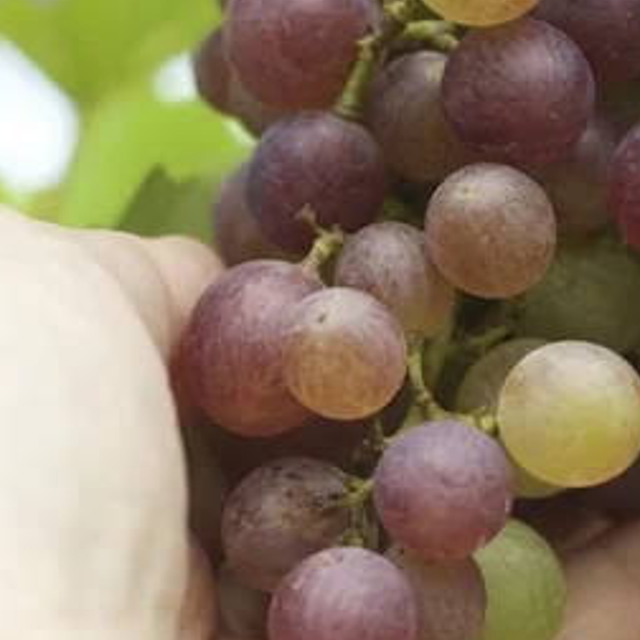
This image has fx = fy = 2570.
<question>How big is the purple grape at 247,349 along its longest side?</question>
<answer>20 mm</answer>
